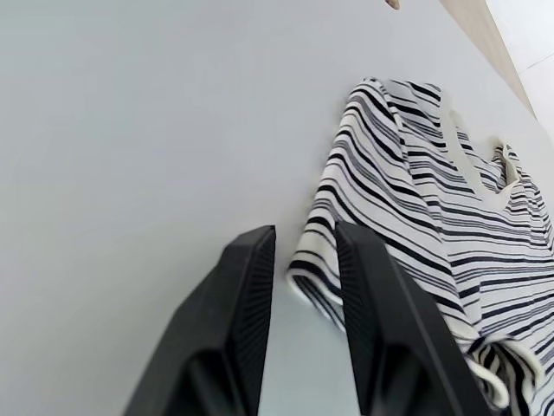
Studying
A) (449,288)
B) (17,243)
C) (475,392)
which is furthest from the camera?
(449,288)

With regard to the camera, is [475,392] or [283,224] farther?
[283,224]

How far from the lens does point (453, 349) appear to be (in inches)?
2.09

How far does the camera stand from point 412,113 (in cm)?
19.2

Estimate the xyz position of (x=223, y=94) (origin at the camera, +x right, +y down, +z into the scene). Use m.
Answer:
(-0.028, -0.057, 0.117)

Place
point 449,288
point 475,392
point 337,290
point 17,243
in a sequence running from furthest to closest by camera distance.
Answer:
point 449,288 → point 337,290 → point 17,243 → point 475,392

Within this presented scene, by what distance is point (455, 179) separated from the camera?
0.662 feet

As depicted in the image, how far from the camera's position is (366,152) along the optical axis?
5.79 inches

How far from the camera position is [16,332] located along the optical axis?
0.07 metres

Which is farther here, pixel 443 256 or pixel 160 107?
pixel 443 256

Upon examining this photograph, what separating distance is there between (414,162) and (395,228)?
61 mm

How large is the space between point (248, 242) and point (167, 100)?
69 mm

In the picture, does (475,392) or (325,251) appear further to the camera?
(325,251)

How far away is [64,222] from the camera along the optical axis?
0.08 meters

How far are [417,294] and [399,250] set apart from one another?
7.8 cm

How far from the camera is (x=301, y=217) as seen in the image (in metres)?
0.12

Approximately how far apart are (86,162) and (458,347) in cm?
11.2

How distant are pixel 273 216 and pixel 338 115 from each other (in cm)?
8.6

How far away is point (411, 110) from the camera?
192 mm

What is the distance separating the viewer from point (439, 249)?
151mm

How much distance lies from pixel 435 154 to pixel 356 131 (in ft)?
0.28

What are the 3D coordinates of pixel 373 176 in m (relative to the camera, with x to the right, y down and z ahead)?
(0.048, -0.025, 0.143)

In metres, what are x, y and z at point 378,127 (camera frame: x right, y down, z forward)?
(0.056, -0.058, 0.160)
